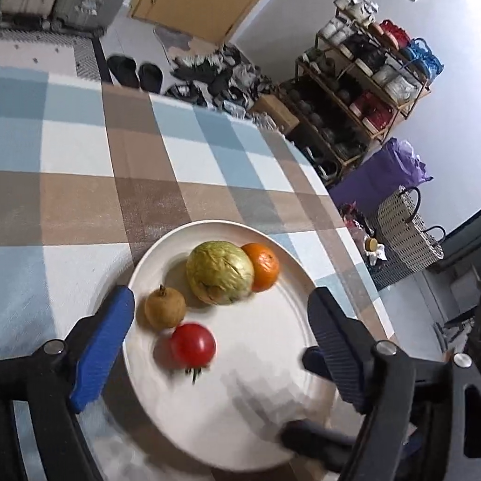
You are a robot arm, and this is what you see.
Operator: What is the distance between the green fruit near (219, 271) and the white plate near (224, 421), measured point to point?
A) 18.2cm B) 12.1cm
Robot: B)
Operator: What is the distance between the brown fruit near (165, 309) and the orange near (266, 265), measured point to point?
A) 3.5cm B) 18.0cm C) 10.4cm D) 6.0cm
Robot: C)
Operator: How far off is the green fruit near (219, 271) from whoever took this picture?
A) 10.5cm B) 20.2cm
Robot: B)
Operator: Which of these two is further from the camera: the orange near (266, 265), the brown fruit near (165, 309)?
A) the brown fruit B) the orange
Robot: B)
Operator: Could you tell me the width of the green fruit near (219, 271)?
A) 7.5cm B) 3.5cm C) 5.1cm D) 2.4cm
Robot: C)
